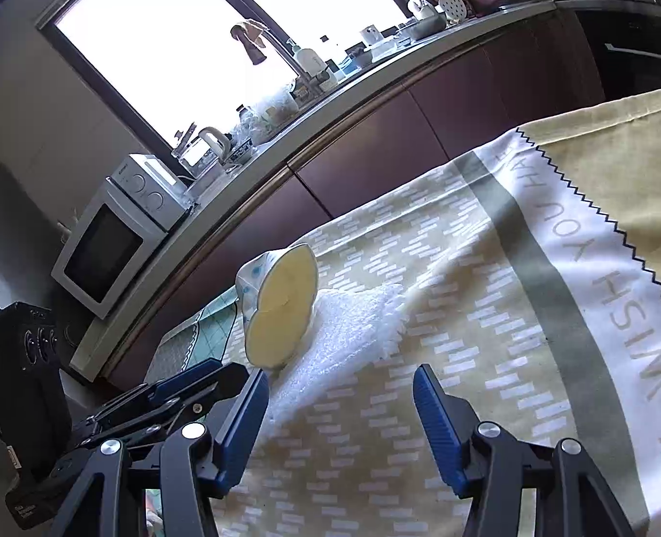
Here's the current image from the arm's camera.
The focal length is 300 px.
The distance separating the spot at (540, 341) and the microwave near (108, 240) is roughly 35.0 inches.
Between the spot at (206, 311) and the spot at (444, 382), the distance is 12.9 inches.
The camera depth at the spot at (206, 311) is 14.6 inches.
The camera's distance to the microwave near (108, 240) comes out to 25.4 inches.
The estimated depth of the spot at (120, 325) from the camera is 21.8 inches.
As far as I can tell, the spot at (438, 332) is 5.9 inches from the camera.
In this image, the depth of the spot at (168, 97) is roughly 37.3 inches.
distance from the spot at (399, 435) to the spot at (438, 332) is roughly 2.3 inches
